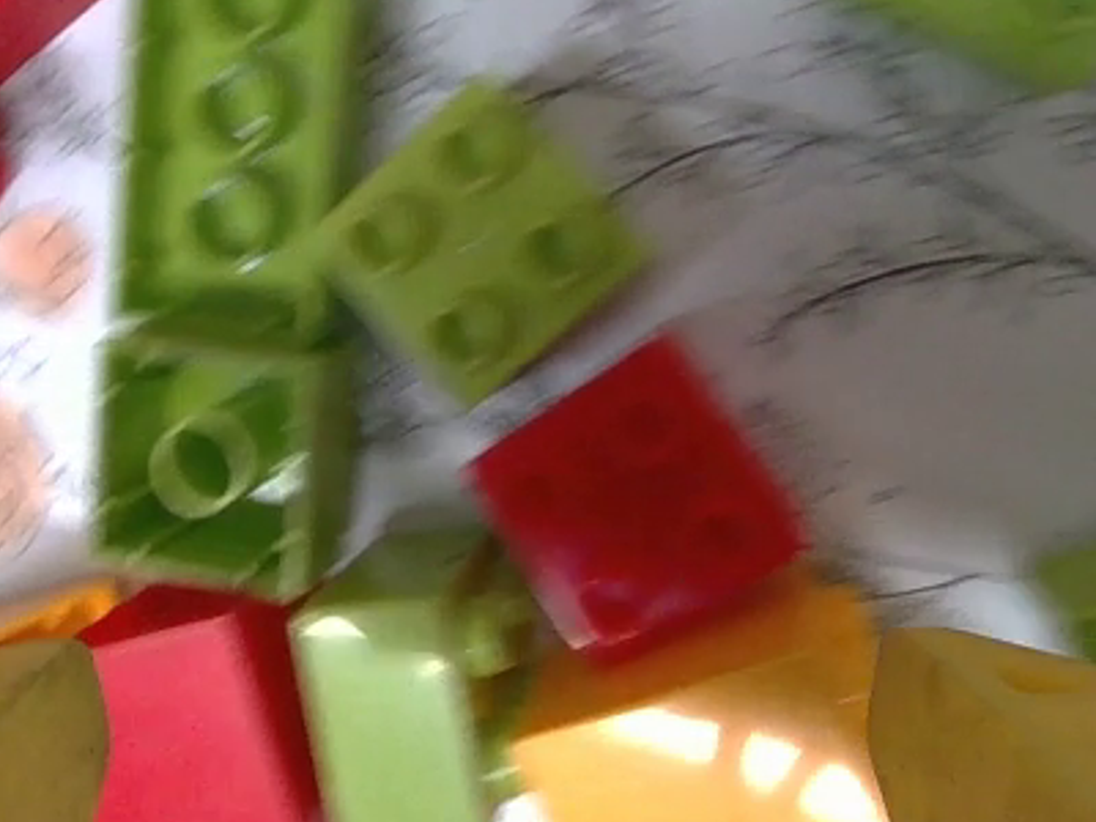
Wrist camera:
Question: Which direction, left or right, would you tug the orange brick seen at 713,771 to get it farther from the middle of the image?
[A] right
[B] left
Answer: A

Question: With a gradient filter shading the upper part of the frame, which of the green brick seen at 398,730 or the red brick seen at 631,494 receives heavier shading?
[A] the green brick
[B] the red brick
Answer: B

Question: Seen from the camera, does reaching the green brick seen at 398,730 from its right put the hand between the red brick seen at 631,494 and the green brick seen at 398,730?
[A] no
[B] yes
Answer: B

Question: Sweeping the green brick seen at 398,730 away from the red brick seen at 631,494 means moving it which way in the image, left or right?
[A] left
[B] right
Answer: A

